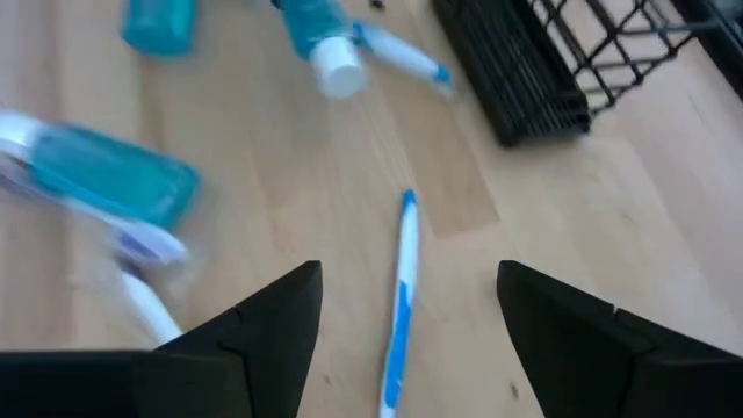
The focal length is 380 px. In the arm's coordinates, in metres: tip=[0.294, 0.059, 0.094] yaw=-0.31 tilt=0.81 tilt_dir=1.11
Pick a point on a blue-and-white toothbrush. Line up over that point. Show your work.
Blue-and-white toothbrush: at (399, 303)
Where the gripper would land: (364, 324)
Offset right in the image: about 0.018 m
Offset up in the image: about 0.011 m
Image right, in the arm's axes = (cos(yaw), sin(yaw)) = (cos(-0.31), sin(-0.31)) = (0.952, -0.305)
Image up, in the arm's axes = (-sin(yaw), cos(yaw)) = (0.305, 0.952)
Move = offset right * image right + offset up * image up = 0.018 * (0.952, -0.305) + 0.011 * (0.305, 0.952) = (0.020, 0.005) m
New position = tip + move = (0.294, 0.059) + (0.020, 0.005) = (0.314, 0.064) m
Length of the move = sqrt(0.020^2 + 0.005^2) = 0.021 m
Lined up already (within 0.02 m)? 0.021 >= 0.02, so no
